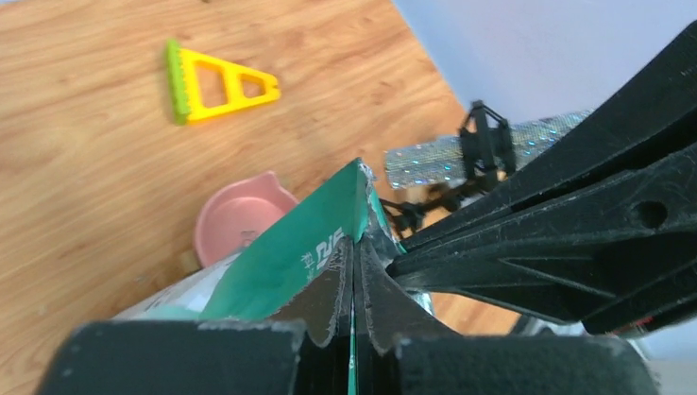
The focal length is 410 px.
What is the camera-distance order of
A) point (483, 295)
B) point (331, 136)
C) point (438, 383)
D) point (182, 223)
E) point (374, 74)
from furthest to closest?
point (374, 74) → point (331, 136) → point (182, 223) → point (483, 295) → point (438, 383)

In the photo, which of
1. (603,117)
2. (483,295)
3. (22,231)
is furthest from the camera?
(22,231)

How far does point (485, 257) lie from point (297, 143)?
44.9 cm

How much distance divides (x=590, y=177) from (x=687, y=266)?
0.135 feet

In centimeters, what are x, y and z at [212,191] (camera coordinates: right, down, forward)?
(-15.8, -0.7, 47.7)

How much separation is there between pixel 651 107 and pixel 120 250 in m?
0.443

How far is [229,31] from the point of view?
1.817ft

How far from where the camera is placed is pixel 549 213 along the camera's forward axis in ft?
0.404

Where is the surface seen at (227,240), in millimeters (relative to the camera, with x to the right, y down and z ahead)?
(-131, 47, 445)

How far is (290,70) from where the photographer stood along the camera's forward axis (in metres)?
0.586

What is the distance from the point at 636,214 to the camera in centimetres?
11.2

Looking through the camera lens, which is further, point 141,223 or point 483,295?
point 141,223

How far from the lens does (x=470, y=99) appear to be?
800 millimetres

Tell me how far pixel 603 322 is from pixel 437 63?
73.8 centimetres

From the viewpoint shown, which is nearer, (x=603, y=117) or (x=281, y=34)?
(x=603, y=117)

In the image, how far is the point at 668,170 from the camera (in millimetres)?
109

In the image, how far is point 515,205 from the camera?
13.1 centimetres

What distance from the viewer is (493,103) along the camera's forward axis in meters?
0.775

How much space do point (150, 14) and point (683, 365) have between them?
98.9cm

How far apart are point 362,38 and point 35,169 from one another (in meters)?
0.493

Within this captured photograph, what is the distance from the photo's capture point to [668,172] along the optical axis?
10.9 centimetres

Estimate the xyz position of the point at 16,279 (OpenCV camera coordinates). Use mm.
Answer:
(-296, 73, 366)

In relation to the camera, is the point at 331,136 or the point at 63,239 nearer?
the point at 63,239
